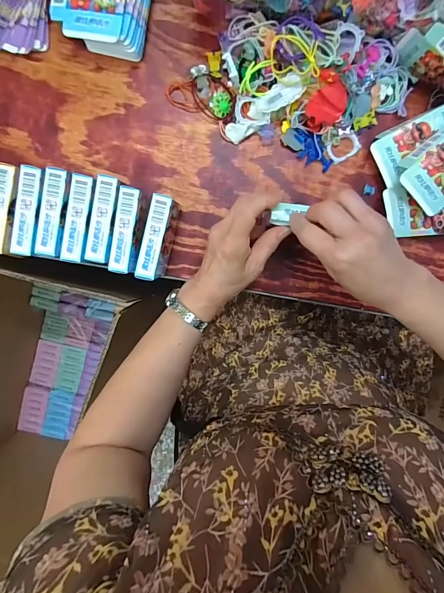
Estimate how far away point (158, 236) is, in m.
0.39
